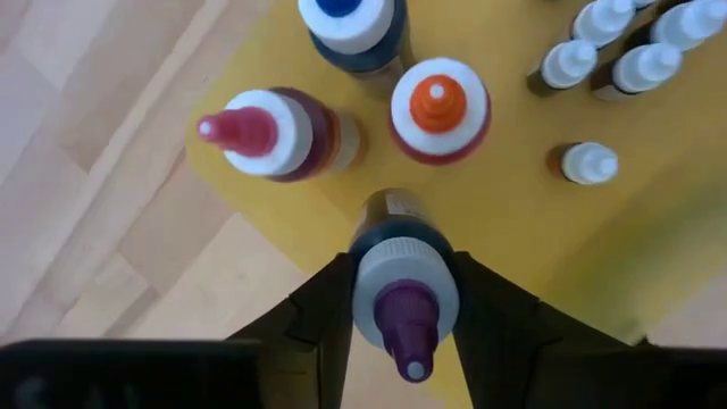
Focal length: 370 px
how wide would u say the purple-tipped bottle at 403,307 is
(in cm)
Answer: Roughly 1.3cm.
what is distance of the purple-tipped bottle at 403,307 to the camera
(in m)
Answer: Roughly 0.081m.
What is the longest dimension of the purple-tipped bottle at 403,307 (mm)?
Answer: Roughly 22mm.
